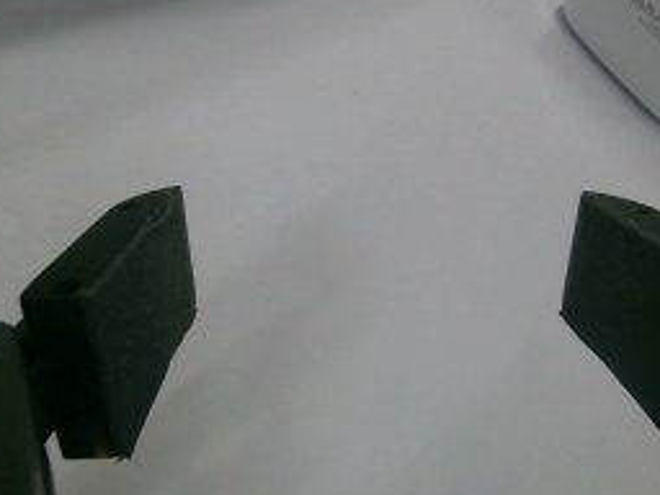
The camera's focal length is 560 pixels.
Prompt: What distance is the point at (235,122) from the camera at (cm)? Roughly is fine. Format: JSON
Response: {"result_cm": 19}

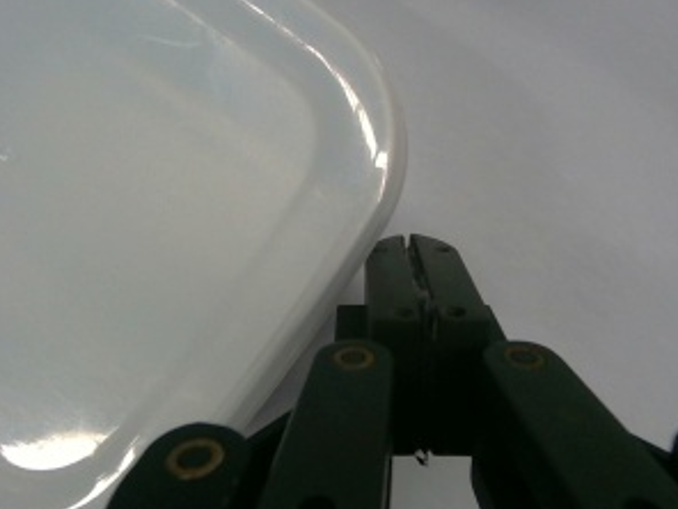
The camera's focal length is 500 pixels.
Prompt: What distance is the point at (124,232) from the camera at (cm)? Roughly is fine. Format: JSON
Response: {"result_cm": 16}

